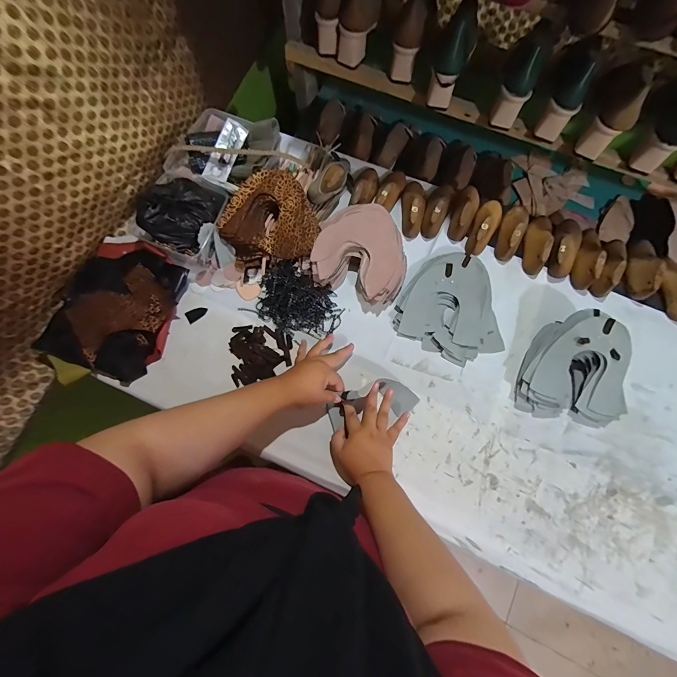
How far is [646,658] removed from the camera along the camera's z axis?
1.103 m

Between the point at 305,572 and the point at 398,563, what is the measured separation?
20.1cm

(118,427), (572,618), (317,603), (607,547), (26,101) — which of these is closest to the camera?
(317,603)

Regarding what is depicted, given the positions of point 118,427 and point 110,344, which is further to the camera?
point 110,344

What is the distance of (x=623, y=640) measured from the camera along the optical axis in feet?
3.681

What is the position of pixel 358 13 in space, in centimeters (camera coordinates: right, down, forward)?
(3.9, -62.6, 62.2)

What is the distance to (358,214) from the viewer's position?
2.165ft

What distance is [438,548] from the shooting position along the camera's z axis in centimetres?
39.8

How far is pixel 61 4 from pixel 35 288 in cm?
44.3

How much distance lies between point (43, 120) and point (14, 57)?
7.9 cm

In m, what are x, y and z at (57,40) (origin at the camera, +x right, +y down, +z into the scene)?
(-0.401, -0.425, 0.460)

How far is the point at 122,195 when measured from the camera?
686mm

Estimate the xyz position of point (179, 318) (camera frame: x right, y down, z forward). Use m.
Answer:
(-0.325, -0.041, 0.659)

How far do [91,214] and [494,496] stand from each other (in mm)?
923

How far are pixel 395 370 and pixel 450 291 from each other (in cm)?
19.9

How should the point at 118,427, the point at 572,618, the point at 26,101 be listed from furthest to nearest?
the point at 572,618 → the point at 26,101 → the point at 118,427

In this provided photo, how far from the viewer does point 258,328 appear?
2.116 feet

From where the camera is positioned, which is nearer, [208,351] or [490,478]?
[490,478]

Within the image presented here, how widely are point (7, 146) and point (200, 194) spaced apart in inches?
10.85

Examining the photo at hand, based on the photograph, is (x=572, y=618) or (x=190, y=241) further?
(x=572, y=618)

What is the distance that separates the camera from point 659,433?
1.949 feet

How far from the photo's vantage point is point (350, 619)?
0.209 m

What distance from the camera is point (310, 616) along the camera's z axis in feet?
0.673
